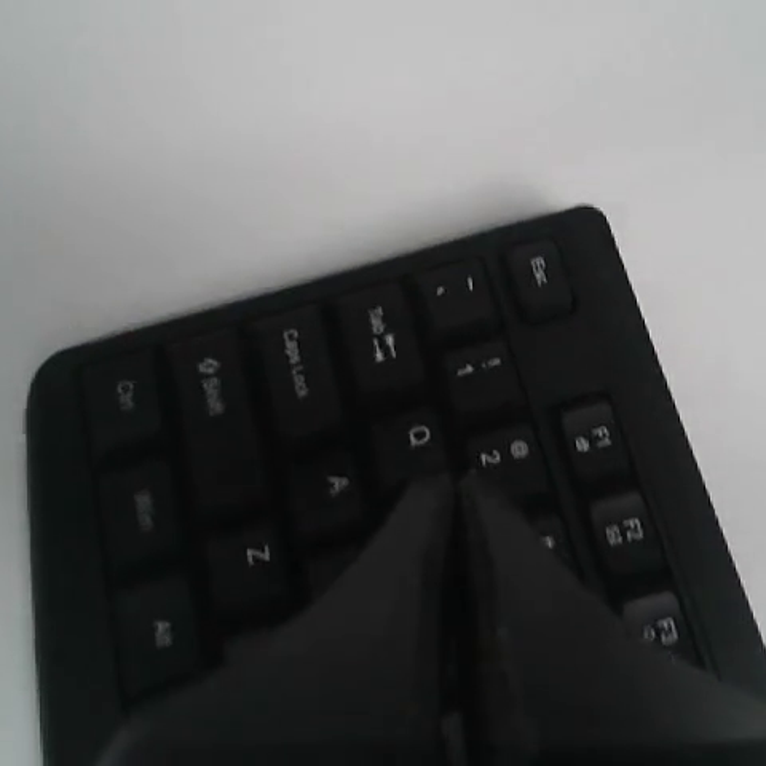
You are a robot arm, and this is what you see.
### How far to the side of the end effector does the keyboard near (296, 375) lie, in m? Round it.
left: 0.03

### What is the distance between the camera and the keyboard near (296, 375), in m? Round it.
0.17

